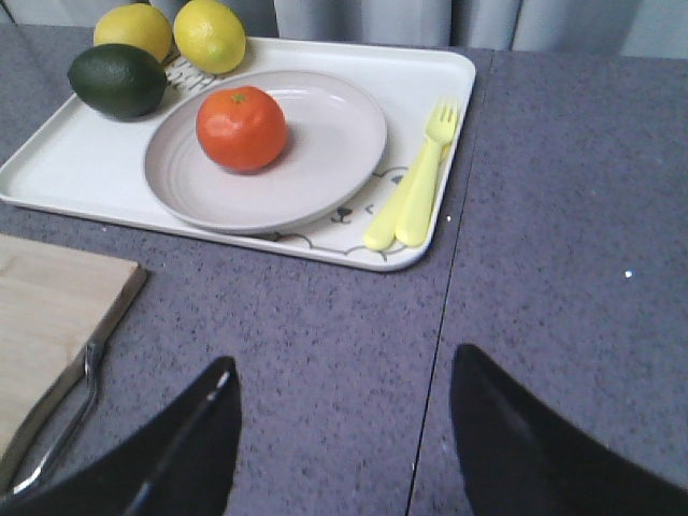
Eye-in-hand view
1. Which side of the image centre has room free of the white tray near (80, 167), right or left? Answer in JSON.
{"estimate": "right"}
2. Suppose two copies of the wooden cutting board near (66, 298) slid sideways at the same speed in opposite directions. Which way, right or left, is the one that exits the photo first going? Answer in JSON.
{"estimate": "left"}
3. With the least rotation, the arm should get the wooden cutting board near (66, 298) off the edge of the image. Should the camera yaw right or left? Answer in JSON.
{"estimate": "right"}
